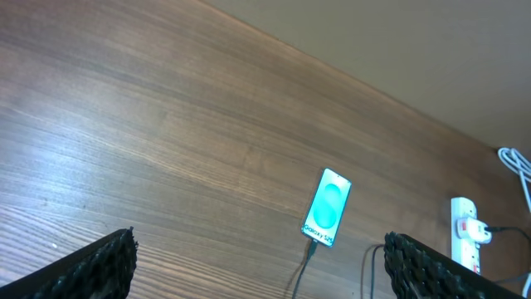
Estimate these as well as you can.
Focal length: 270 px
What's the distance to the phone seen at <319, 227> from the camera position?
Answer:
around 0.519 metres
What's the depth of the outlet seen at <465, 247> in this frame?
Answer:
around 0.603 metres
